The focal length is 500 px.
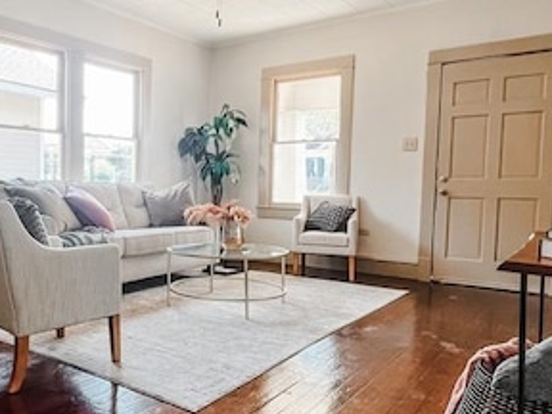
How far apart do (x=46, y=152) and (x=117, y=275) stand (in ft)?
7.86

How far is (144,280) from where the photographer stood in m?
4.42

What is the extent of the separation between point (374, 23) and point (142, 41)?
7.65 ft

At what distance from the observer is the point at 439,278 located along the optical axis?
5171 mm

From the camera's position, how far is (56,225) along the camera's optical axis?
341 cm

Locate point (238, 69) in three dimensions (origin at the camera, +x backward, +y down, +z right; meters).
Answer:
(-6.07, -1.62, -0.50)

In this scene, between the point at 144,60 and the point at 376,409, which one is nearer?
the point at 376,409

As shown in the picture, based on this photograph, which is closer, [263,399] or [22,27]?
[263,399]

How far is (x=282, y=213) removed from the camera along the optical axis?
593cm

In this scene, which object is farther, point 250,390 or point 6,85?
point 6,85

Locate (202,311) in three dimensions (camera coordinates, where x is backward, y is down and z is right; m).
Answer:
(-3.46, 0.73, -0.54)

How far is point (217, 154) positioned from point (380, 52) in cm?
196

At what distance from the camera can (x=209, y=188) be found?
19.8 ft

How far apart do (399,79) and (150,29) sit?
2568 millimetres

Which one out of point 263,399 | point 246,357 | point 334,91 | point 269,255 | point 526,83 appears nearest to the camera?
point 263,399

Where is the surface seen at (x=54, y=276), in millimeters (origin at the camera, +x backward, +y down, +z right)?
(-2090, 315, -996)

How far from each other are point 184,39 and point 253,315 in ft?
12.0

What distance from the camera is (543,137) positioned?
15.7ft

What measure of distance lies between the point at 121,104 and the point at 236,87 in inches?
61.2

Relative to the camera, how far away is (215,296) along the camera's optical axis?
3.95 m

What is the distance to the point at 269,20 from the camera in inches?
211

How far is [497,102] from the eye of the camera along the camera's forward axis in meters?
4.94

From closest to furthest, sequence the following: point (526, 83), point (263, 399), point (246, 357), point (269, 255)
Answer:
point (263, 399) → point (246, 357) → point (269, 255) → point (526, 83)
